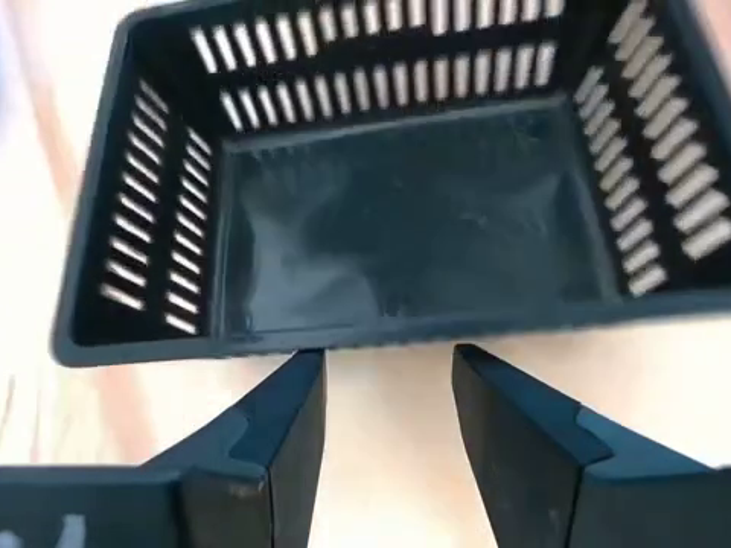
- closer to viewer the point at (x=25, y=61) vs the point at (x=625, y=46): point at (x=625, y=46)
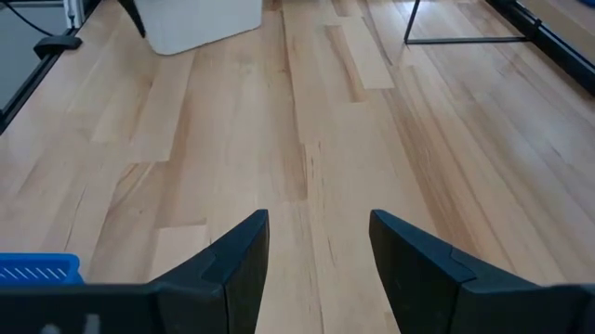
- closer to viewer the point at (x=516, y=263) vs the point at (x=356, y=125): point at (x=516, y=263)
